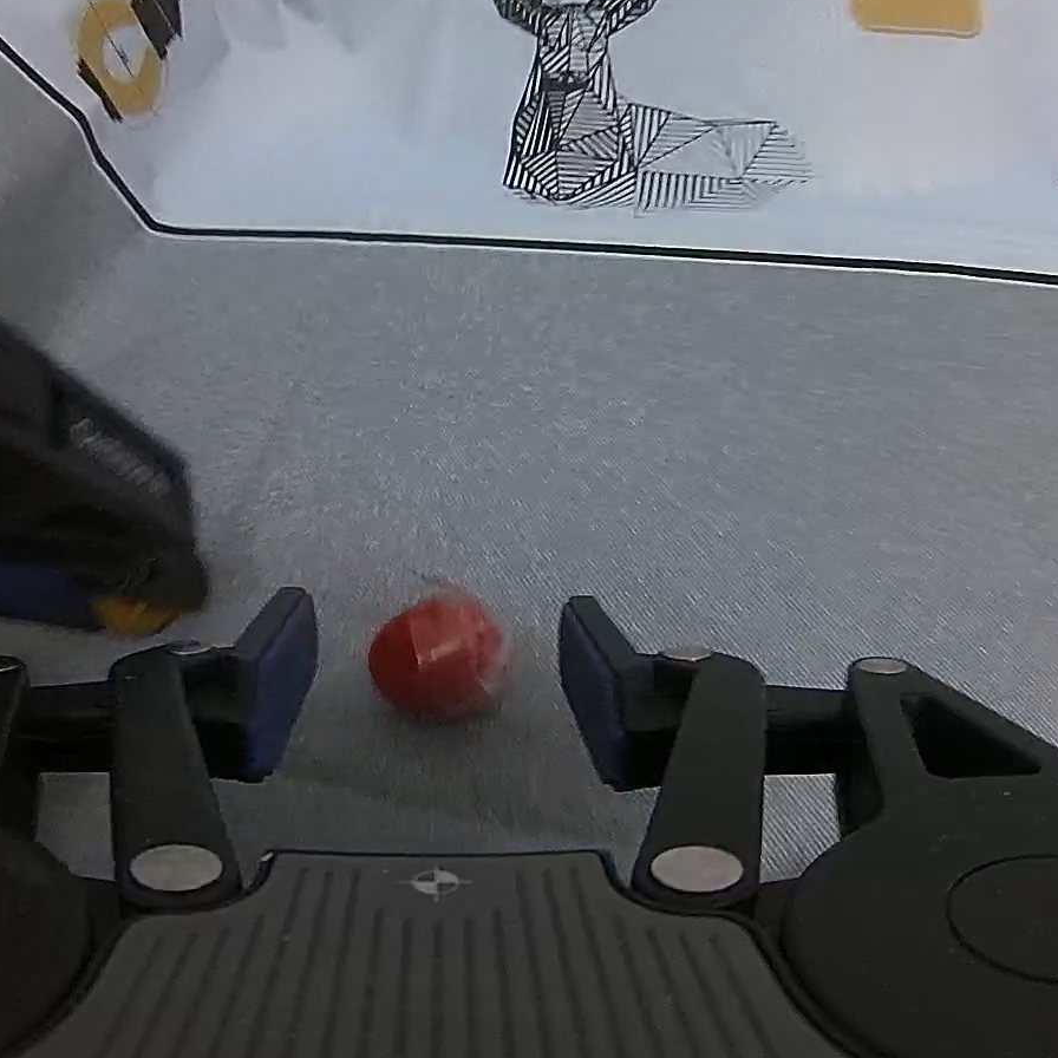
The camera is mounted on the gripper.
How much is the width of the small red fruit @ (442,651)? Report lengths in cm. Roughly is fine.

3 centimeters

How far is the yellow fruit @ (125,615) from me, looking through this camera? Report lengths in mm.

227 millimeters

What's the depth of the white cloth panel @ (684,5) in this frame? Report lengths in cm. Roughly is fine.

35 centimeters

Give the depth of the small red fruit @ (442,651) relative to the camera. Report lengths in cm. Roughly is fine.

20 centimeters

